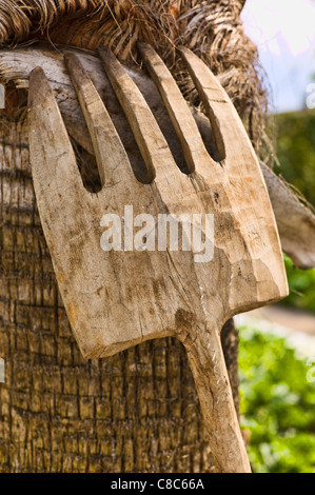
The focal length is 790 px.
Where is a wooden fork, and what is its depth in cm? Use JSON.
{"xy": [142, 269], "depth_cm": 82.6}
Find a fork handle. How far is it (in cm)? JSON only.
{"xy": [217, 402], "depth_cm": 82.3}
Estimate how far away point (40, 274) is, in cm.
96.0
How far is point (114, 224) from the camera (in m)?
0.825
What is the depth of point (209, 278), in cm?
84.2
